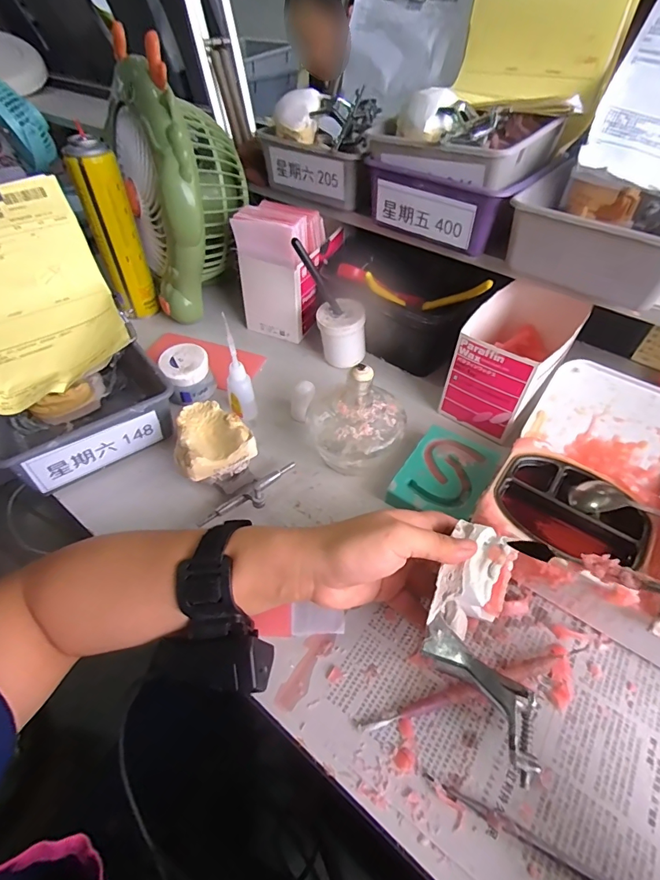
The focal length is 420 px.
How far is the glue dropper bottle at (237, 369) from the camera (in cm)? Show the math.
Edges: (224, 314), (244, 421)
Actual size ≈ 11.1 cm
Size in the image = √((244 - 224)² + (421 - 314)²) = 109 px
Depth = focal length · actual size / size in the image = 420 · 11.1 / 109 = 42.8 cm
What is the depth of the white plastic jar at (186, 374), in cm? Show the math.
Edges: (177, 344), (194, 402)
Actual size ≈ 6.6 cm
Size in the image = √((194 - 177)² + (402 - 344)²) = 60 px
Depth = focal length · actual size / size in the image = 420 · 6.6 / 60 = 46.2 cm
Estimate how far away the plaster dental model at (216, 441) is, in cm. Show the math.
Edges: (174, 451), (258, 452)
Actual size ≈ 7.8 cm
Size in the image = √((258 - 174)² + (452 - 451)²) = 84 px
Depth = focal length · actual size / size in the image = 420 · 7.8 / 84 = 39.0 cm
